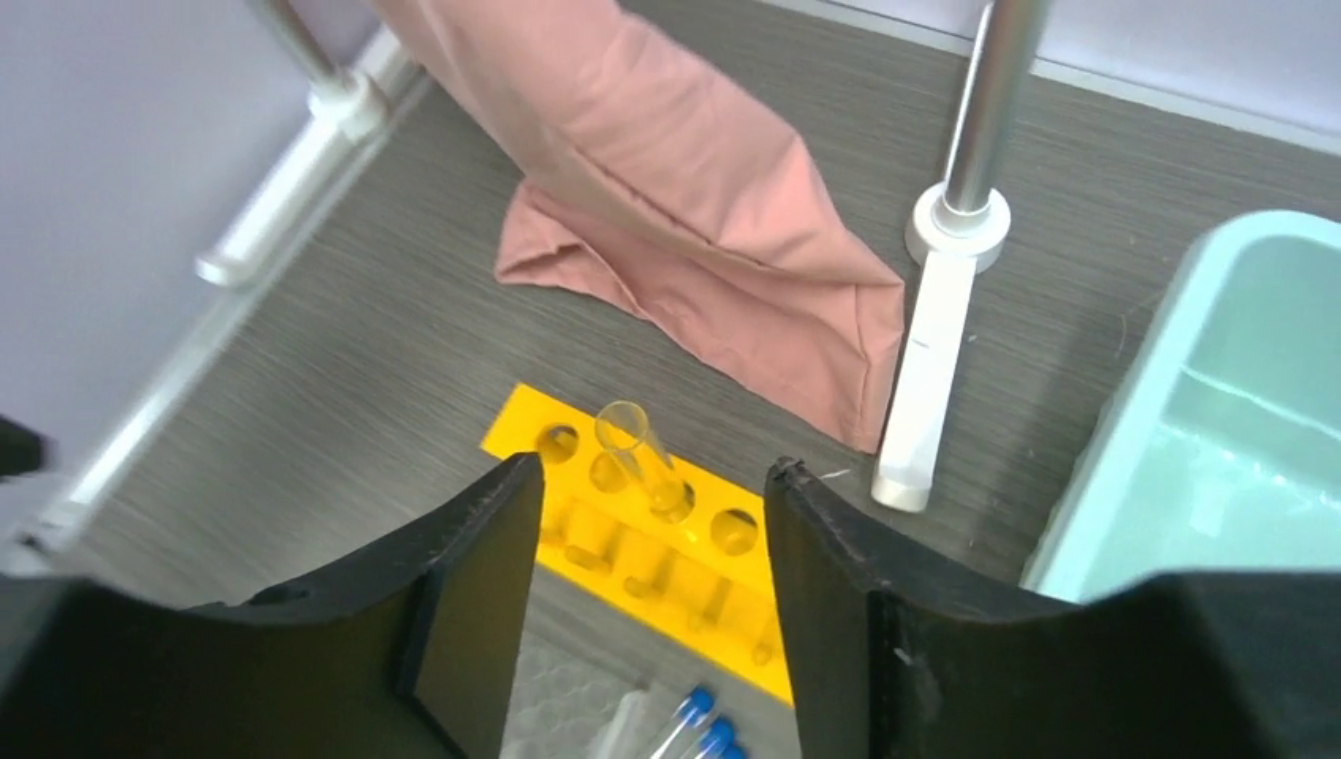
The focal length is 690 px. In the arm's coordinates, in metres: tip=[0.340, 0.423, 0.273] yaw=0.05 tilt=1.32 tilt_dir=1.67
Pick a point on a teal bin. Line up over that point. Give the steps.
Teal bin: pixel (1204, 490)
Going straight down, the gripper lands at: (724, 610)
Offset right in the image ≈ 0.256 m
Offset up in the image ≈ 0.056 m
Image right, in the arm's axes = (cos(yaw), sin(yaw)) = (cos(0.05), sin(0.05)) = (0.999, 0.050)
Image up, in the arm's axes = (-sin(yaw), cos(yaw)) = (-0.050, 0.999)
Move = offset right * image right + offset up * image up = 0.256 * (0.999, 0.050) + 0.056 * (-0.050, 0.999) = (0.253, 0.069) m
Goal = tip + move = (0.340, 0.423) + (0.253, 0.069) = (0.593, 0.492) m
Length of the move = sqrt(0.253^2 + 0.069^2) = 0.262 m
Lined up already (within 0.02 m)? 0.262 >= 0.02, so no
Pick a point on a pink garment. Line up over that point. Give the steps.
Pink garment: pixel (672, 217)
Going straight down, the gripper lands at: (724, 610)
Offset right in the image ≈ -0.006 m
Offset up in the image ≈ 0.139 m
Image right, in the arm's axes = (cos(yaw), sin(yaw)) = (cos(0.05), sin(0.05)) = (0.999, 0.050)
Image up, in the arm's axes = (-sin(yaw), cos(yaw)) = (-0.050, 0.999)
Move = offset right * image right + offset up * image up = -0.006 * (0.999, 0.050) + 0.139 * (-0.050, 0.999) = (-0.013, 0.139) m
Goal = tip + move = (0.340, 0.423) + (-0.013, 0.139) = (0.327, 0.562) m
Length of the move = sqrt((-0.013)^2 + 0.139^2) = 0.140 m
Lined up already (within 0.02 m)? 0.140 >= 0.02, so no
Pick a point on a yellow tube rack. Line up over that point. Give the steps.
Yellow tube rack: pixel (682, 576)
Going straight down, the gripper lands at: (724, 610)
Offset right in the image ≈ -0.022 m
Offset up in the image ≈ 0.019 m
Image right, in the arm's axes = (cos(yaw), sin(yaw)) = (cos(0.05), sin(0.05)) = (0.999, 0.050)
Image up, in the arm's axes = (-sin(yaw), cos(yaw)) = (-0.050, 0.999)
Move = offset right * image right + offset up * image up = -0.022 * (0.999, 0.050) + 0.019 * (-0.050, 0.999) = (-0.023, 0.018) m
Goal = tip + move = (0.340, 0.423) + (-0.023, 0.018) = (0.317, 0.441) m
Length of the move = sqrt((-0.023)^2 + 0.018^2) = 0.029 m
Lined up already (within 0.02 m)? 0.029 >= 0.02, so no
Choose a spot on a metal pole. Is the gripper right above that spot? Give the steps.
Metal pole: pixel (993, 83)
Going straight down, the gripper lands at: (724, 610)
Offset right in the image ≈ 0.142 m
Offset up in the image ≈ 0.214 m
Image right, in the arm's axes = (cos(yaw), sin(yaw)) = (cos(0.05), sin(0.05)) = (0.999, 0.050)
Image up, in the arm's axes = (-sin(yaw), cos(yaw)) = (-0.050, 0.999)
Move = offset right * image right + offset up * image up = 0.142 * (0.999, 0.050) + 0.214 * (-0.050, 0.999) = (0.131, 0.221) m
Goal = tip + move = (0.340, 0.423) + (0.131, 0.221) = (0.471, 0.644) m
Length of the move = sqrt(0.131^2 + 0.221^2) = 0.257 m
Lined up (within 0.02 m)? 0.257 >= 0.02, so no
